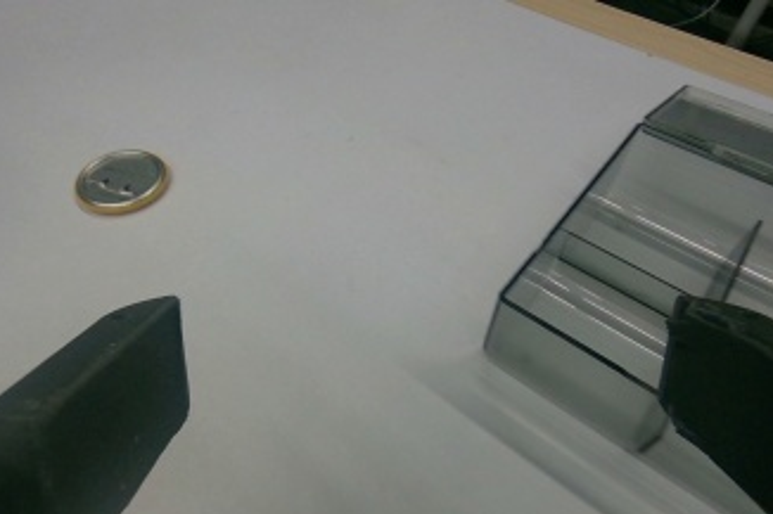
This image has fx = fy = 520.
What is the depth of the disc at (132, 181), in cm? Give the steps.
Real span ≈ 4.5 cm
Opposite edges: (77, 181), (167, 181)
Span in pixels = 167 - 77 = 90 px
Depth = focal length × real span / span in pixels = 520 × 4.5 / 90 = 26.0 cm
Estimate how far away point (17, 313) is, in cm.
20.8
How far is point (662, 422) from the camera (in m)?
0.154
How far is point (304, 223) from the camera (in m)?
0.243
